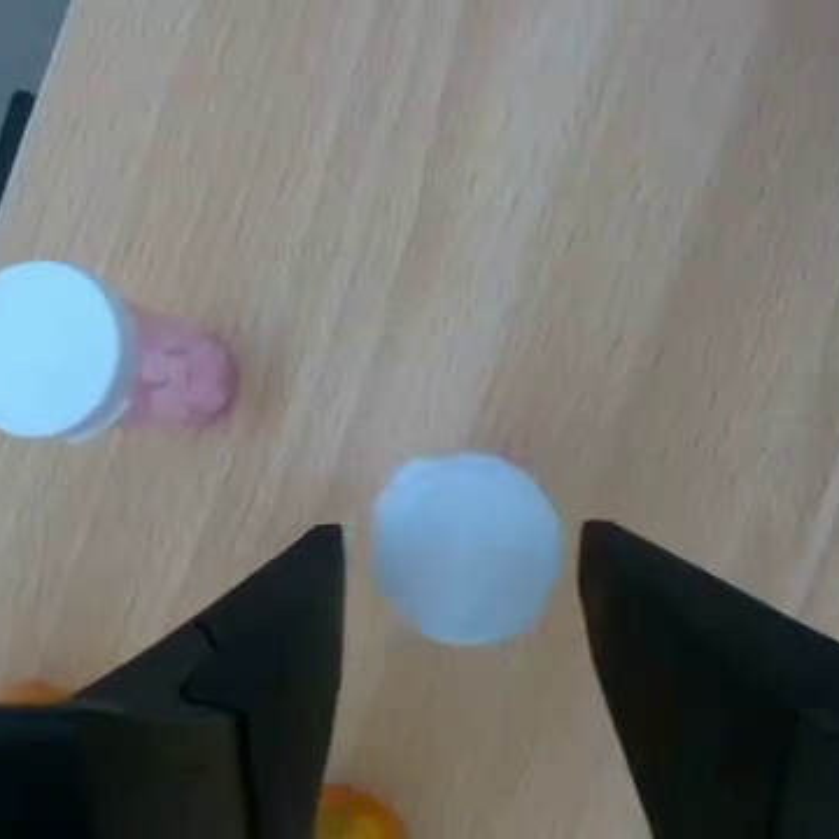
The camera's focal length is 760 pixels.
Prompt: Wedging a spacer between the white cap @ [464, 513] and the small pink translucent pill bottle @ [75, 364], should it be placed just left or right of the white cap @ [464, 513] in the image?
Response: Left

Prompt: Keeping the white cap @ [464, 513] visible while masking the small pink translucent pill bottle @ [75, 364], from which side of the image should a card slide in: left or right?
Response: Left

